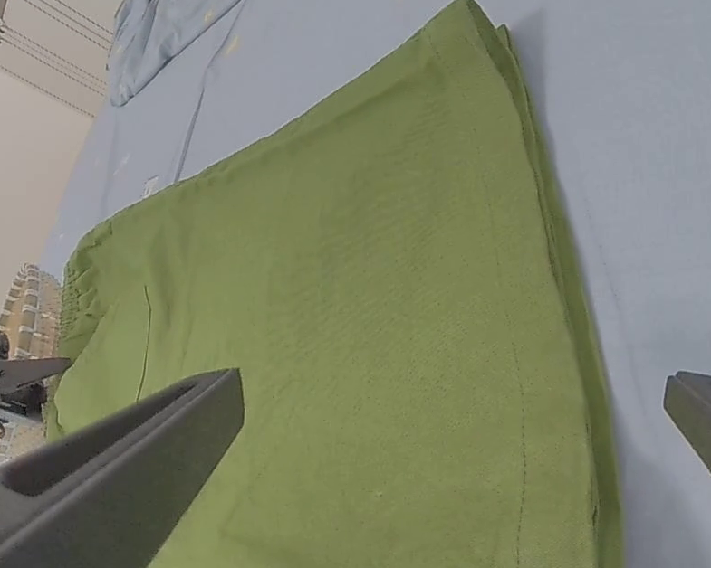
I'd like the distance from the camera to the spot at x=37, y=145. 2398mm.
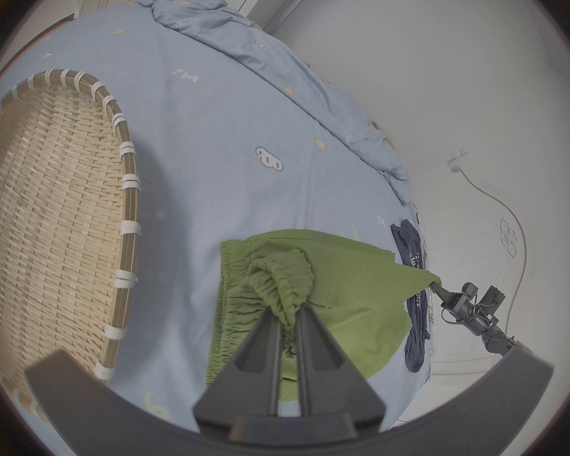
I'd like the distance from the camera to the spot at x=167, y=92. 167mm.
